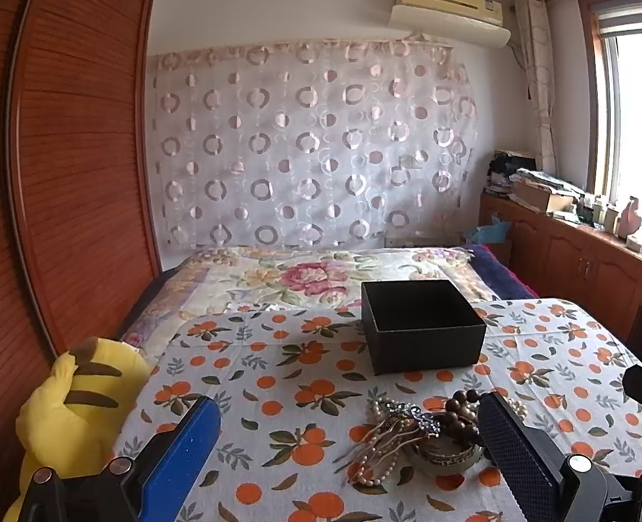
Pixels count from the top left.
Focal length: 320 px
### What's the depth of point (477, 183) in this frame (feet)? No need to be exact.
7

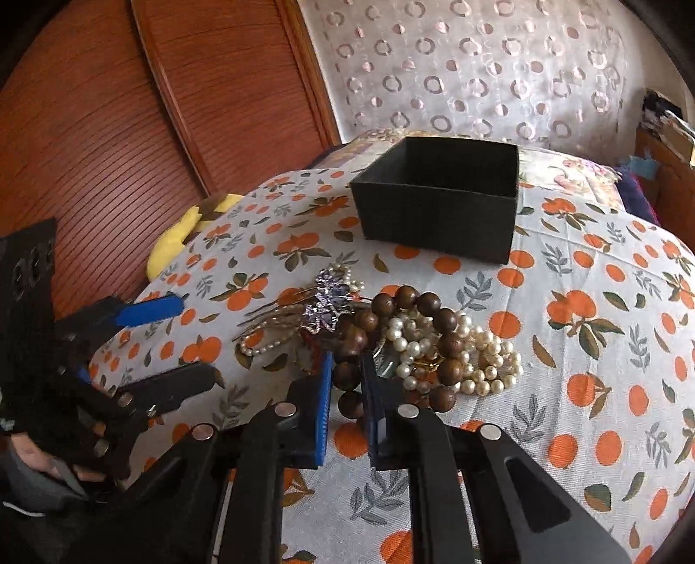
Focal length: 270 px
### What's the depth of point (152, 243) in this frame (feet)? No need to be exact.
2

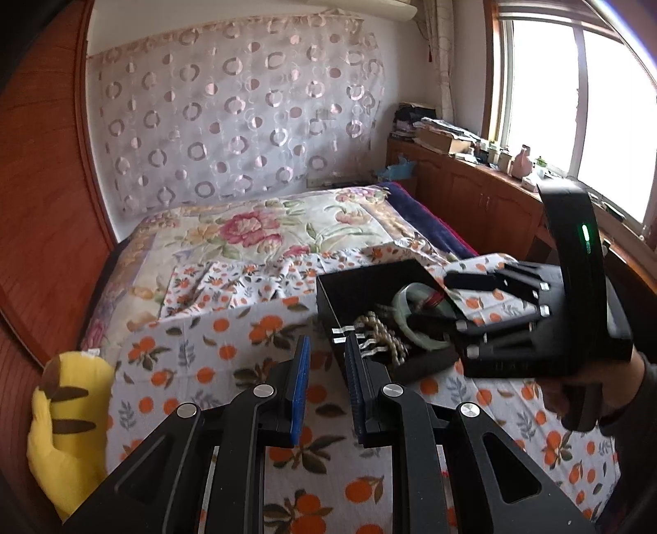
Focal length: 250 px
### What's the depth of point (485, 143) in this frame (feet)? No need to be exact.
5

